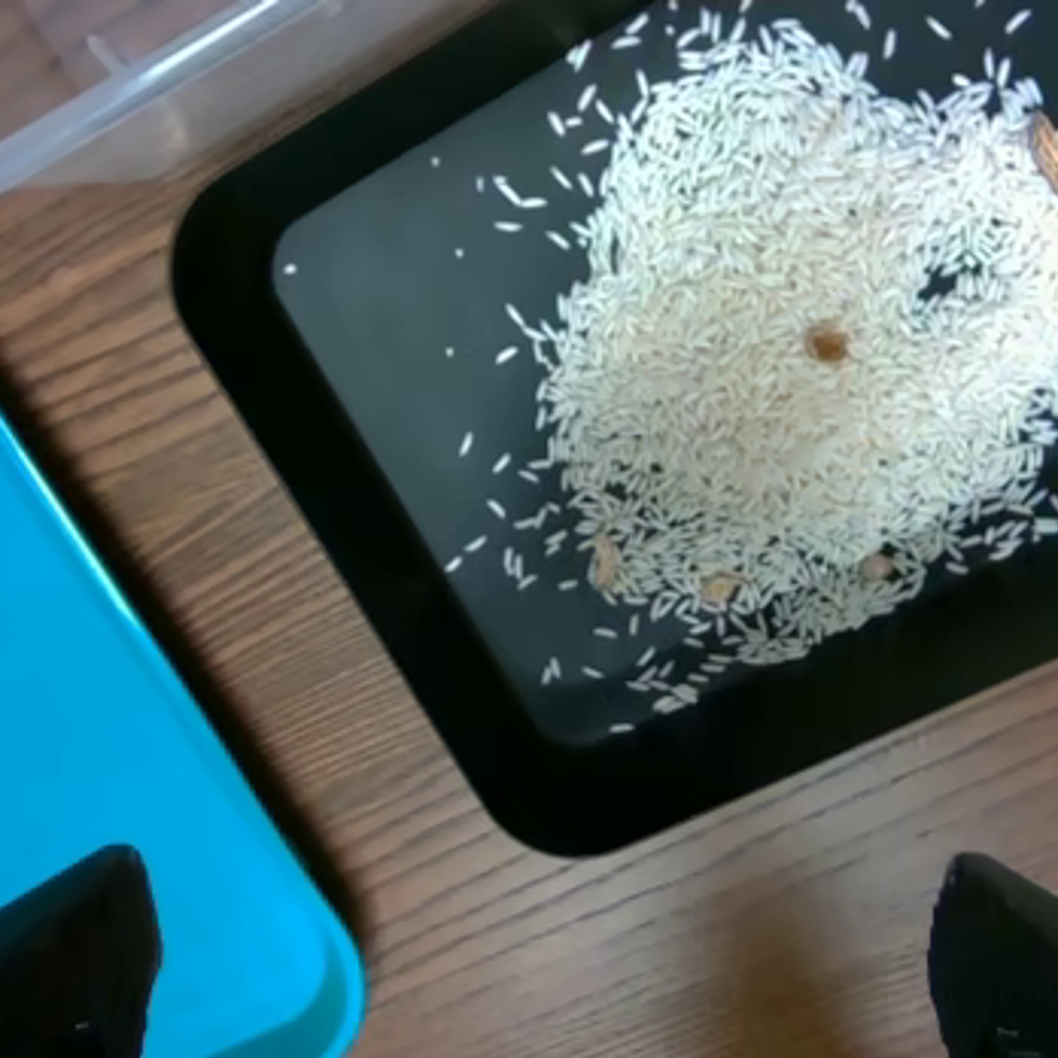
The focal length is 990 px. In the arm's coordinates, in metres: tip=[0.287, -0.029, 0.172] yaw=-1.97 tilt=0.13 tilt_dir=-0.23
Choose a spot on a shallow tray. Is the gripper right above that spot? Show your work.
Shallow tray: pixel (384, 320)
Spot straight below the gripper: (556, 472)
Gap right in the picture ≈ -0.045 m
Gap up in the picture ≈ 0.040 m
Picture right, in the arm's axes = (cos(yaw), sin(yaw)) = (cos(-1.97), sin(-1.97)) = (-0.389, -0.921)
Picture up, in the arm's axes = (-sin(yaw), cos(yaw)) = (0.921, -0.389)
Move = gap right × picture right + gap up × picture up = -0.045 × (-0.389, -0.921) + 0.040 × (0.921, -0.389) = (0.054, 0.026) m
New position = tip + move = (0.287, -0.029) + (0.054, 0.026) = (0.341, -0.003) m
Length of the move = √(0.054² + 0.026²) = 0.060 m
Lined up (within 0.02 m)? 0.060 ≥ 0.02, so no
